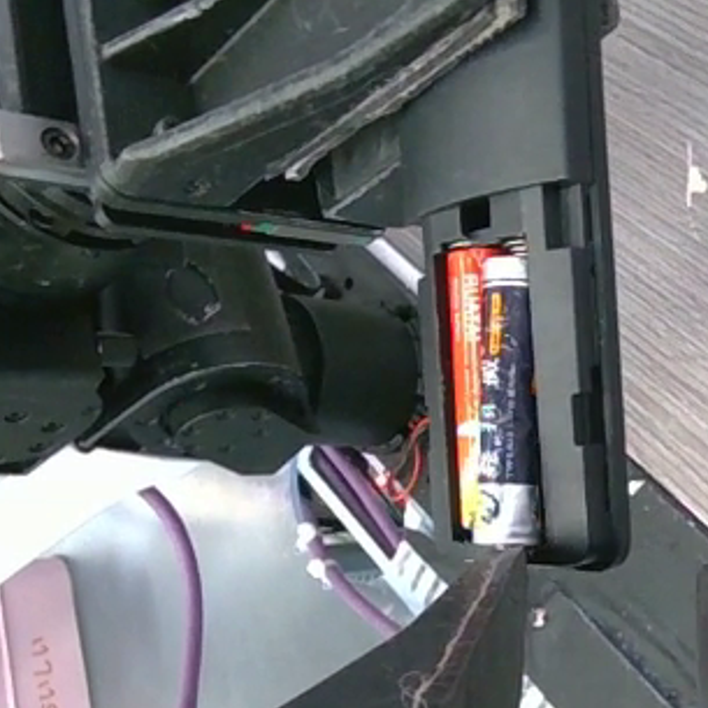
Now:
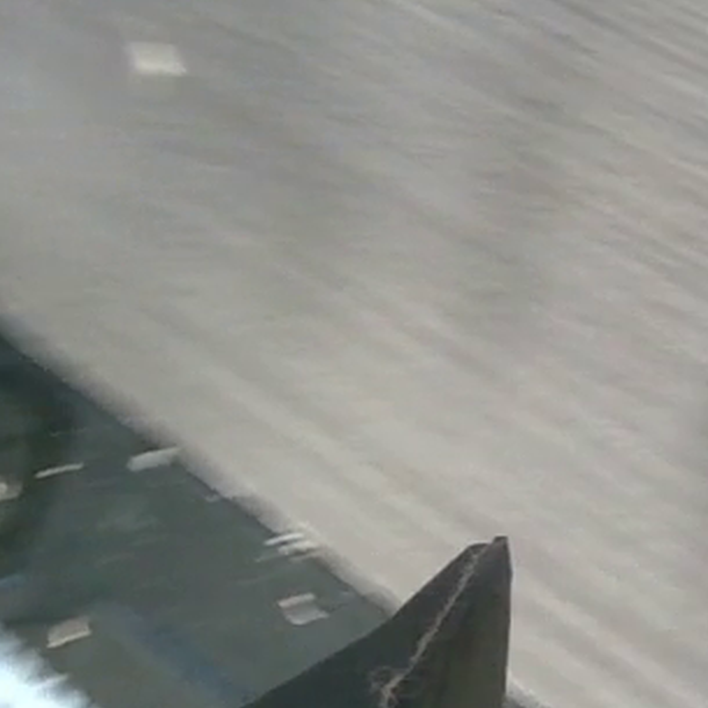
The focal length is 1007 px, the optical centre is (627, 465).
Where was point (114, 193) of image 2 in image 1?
[649, 278]
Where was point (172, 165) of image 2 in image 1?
[700, 261]
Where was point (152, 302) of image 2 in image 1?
[663, 364]
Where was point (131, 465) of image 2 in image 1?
[620, 489]
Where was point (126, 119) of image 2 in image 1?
[669, 224]
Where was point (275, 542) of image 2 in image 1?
out of view
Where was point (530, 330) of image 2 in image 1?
out of view
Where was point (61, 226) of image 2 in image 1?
hidden
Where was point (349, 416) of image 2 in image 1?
out of view
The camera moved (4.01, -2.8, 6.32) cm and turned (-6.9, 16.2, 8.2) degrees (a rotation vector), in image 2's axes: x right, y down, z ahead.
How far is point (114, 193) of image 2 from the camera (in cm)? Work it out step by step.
Match in image 1: (649, 278)
Lens distortion: small
With the camera's turn undone = (649, 278) rotated by (6.9, -16.2, -8.2) degrees = (316, 159)
Disparity in x = 316 − 114 = 202 px
Pixels from centre = 316 − 627 = -311 px
Depth = (focal length × move right − pixels from centre × move ahead) / disparity = (1007 × 4.01 − (-311) × 6.32) / 202 = (4038.07 − (-1965.52)) / 202 = 6003.59 / 202 = 29.7 cm
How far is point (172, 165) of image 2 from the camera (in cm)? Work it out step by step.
Match in image 1: (700, 261)
Lens distortion: small
With the camera's turn undone = (700, 261) rotated by (6.9, -16.2, -8.2) degrees = (369, 136)
Disparity in x = 369 − 172 = 197 px
Pixels from centre = 369 − 627 = -258 px
Depth = (focal length × move right − pixels from centre × move ahead) / disparity = (1007 × 4.01 − (-258) × 6.32) / 197 = (4038.07 − (-1630.56)) / 197 = 5668.63 / 197 = 28.8 cm
